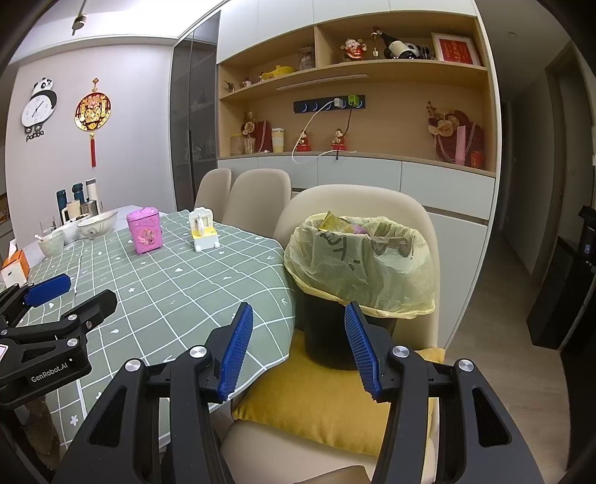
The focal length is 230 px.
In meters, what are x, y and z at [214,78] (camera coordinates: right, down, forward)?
(-0.618, -1.264, 1.256)

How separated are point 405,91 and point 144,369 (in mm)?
1377

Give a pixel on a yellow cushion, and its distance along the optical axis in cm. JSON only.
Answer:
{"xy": [320, 405], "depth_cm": 34.6}

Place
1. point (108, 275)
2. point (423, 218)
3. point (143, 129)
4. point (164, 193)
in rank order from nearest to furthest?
point (108, 275) < point (423, 218) < point (143, 129) < point (164, 193)

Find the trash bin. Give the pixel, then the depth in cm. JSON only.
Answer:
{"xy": [326, 329], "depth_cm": 37.4}

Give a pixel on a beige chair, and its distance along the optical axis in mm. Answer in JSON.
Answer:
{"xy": [410, 208], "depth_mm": 475}

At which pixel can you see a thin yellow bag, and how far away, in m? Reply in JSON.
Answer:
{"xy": [357, 268], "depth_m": 0.311}

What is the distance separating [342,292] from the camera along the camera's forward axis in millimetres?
327

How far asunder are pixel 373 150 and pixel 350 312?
1253 mm

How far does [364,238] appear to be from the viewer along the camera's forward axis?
0.997ft

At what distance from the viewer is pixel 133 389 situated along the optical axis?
0.162ft

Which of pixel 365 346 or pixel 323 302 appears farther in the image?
pixel 323 302

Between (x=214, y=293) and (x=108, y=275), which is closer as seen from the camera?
(x=214, y=293)

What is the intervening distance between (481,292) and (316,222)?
5.932 ft

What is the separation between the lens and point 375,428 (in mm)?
294

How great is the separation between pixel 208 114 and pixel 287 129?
0.637m

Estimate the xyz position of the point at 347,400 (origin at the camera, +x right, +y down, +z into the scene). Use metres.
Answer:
(0.088, 0.269, 0.344)

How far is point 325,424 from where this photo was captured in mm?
318

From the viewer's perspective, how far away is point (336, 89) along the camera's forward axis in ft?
3.653

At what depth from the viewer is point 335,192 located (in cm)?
52.0

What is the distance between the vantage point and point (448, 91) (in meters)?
0.773
